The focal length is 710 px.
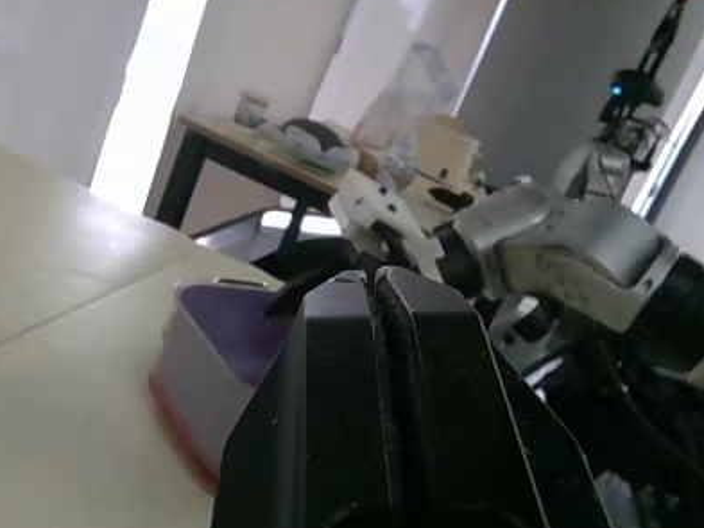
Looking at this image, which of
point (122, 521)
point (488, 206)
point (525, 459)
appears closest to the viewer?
point (525, 459)

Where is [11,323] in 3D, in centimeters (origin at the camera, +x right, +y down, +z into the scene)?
(-23.2, 4.1, 46.6)

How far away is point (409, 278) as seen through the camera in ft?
0.28

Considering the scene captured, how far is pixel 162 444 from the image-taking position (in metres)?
0.41

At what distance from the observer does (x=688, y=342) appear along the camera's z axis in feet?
1.22

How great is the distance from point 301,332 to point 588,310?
35.2 centimetres

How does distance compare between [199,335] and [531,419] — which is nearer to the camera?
[531,419]

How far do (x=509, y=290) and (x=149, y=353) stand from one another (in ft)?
0.84

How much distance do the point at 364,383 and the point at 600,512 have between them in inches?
0.89

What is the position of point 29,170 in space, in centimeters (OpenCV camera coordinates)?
(-35.4, -10.2, 74.6)

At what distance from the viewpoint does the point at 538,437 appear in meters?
0.07

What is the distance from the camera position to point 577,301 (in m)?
0.40

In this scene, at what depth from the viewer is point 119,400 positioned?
438 millimetres

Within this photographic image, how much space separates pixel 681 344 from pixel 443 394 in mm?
349

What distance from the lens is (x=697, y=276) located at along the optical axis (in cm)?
37.3

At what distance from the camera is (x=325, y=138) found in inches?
55.37

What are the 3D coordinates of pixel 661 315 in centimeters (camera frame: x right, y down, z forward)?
(16.0, 2.7, 37.5)

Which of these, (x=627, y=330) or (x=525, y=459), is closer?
(x=525, y=459)

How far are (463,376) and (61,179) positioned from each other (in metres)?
0.78

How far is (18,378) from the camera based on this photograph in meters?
0.42

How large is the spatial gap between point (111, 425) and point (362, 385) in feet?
1.27

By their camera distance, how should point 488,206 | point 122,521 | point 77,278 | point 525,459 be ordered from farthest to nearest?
1. point 77,278
2. point 488,206
3. point 122,521
4. point 525,459

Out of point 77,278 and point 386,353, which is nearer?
point 386,353
